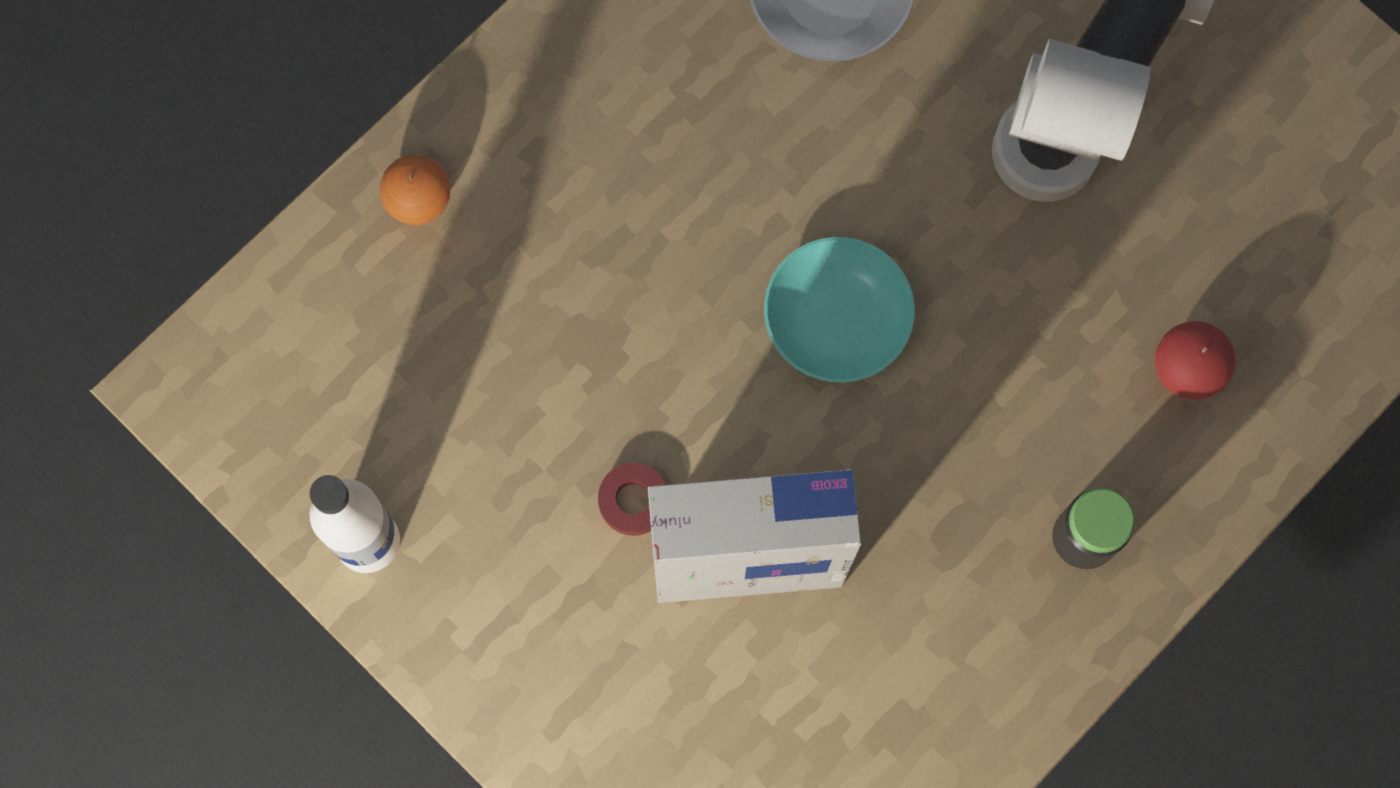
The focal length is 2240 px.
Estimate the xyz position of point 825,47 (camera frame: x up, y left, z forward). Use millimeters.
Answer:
(332, -120, 2149)

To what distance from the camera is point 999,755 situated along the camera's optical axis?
2.008 m

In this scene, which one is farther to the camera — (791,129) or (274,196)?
(274,196)

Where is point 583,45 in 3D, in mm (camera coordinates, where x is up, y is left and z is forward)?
(336, 112, 2162)

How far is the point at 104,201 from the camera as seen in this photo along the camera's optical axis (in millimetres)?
2826

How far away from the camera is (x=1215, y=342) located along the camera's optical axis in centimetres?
203.0

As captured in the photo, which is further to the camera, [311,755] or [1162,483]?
[311,755]

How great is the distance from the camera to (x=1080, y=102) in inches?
68.74

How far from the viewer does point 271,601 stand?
2.710 meters

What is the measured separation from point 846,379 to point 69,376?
3.812ft

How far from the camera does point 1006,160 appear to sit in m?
2.101

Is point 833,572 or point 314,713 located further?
point 314,713

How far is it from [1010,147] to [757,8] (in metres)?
0.277

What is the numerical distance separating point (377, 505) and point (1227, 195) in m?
0.856

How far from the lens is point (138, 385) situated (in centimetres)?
208.2

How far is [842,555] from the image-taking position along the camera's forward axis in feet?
6.101

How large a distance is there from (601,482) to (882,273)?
0.328 m
